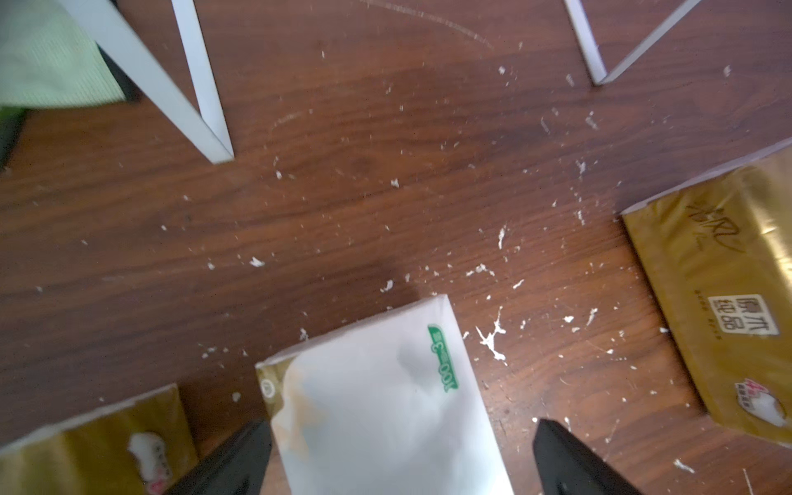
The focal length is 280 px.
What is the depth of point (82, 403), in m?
0.139
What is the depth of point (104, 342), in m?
0.143
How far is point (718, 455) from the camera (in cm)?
20.5
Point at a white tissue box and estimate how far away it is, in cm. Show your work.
Location: (380, 423)
Edge pixels: (282, 458), (479, 393)
Apparent size = sqrt((479 - 282)**2 + (458 - 393)**2) = 207 px
Real size ~ 7.8 cm
Depth = focal length * real size / apparent size = 280 * 7.8 / 207 = 10.6 cm
